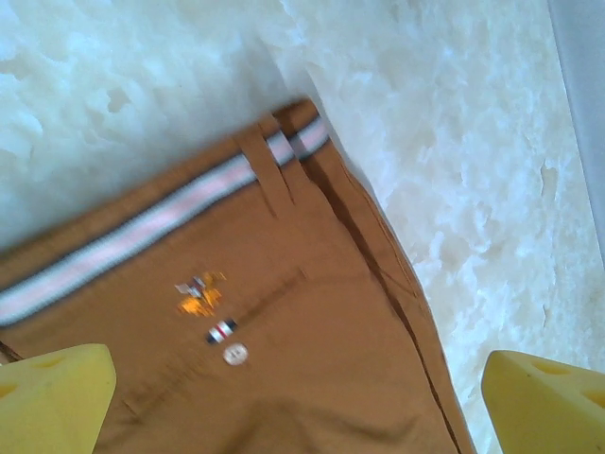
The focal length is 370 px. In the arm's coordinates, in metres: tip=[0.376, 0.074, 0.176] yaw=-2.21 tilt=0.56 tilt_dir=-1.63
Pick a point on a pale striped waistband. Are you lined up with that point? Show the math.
Pale striped waistband: pixel (143, 232)
Spot straight below the gripper: (193, 260)
Gap right in the image ≈ -0.025 m
Gap up in the image ≈ 0.019 m
Image right, in the arm's axes = (cos(yaw), sin(yaw)) = (cos(-2.21), sin(-2.21)) = (-0.597, -0.803)
Image up, in the arm's axes = (-sin(yaw), cos(yaw)) = (0.803, -0.597)
Move = gap right × image right + gap up × image up = -0.025 × (-0.597, -0.803) + 0.019 × (0.803, -0.597) = (0.030, 0.009) m
Target = tip + move = (0.376, 0.074) + (0.030, 0.009) = (0.406, 0.083) m
Length of the move = √(0.030² + 0.009²) = 0.031 m
Lined up (within 0.02 m)? 0.031 ≥ 0.02, so no
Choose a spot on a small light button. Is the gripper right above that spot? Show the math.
Small light button: pixel (234, 355)
Spot straight below the gripper: (193, 260)
Gap right in the image ≈ 0.027 m
Gap up in the image ≈ -0.068 m
Image right, in the arm's axes = (cos(yaw), sin(yaw)) = (cos(-2.21), sin(-2.21)) = (-0.597, -0.803)
Image up, in the arm's axes = (-sin(yaw), cos(yaw)) = (0.803, -0.597)
Move = gap right × image right + gap up × image up = 0.027 × (-0.597, -0.803) + (-0.068) × (0.803, -0.597) = (-0.071, 0.019) m
Target = tip + move = (0.376, 0.074) + (-0.071, 0.019) = (0.305, 0.093) m
Length of the move = √((-0.071)² + 0.019²) = 0.073 m
Lined up (within 0.02 m)? 0.073 ≥ 0.02, so no
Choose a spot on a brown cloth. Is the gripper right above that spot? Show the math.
Brown cloth: pixel (312, 331)
Spot straight below the gripper: (193, 260)
Gap right in the image ≈ 0.082 m
Gap up in the image ≈ -0.061 m
Image right, in the arm's axes = (cos(yaw), sin(yaw)) = (cos(-2.21), sin(-2.21)) = (-0.597, -0.803)
Image up, in the arm's axes = (-sin(yaw), cos(yaw)) = (0.803, -0.597)
Move = gap right × image right + gap up × image up = 0.082 × (-0.597, -0.803) + (-0.061) × (0.803, -0.597) = (-0.098, -0.029) m
Target = tip + move = (0.376, 0.074) + (-0.098, -0.029) = (0.278, 0.045) m
Length of the move = √((-0.098)² + (-0.029)²) = 0.102 m
Lined up (within 0.02 m)? 0.102 ≥ 0.02, so no
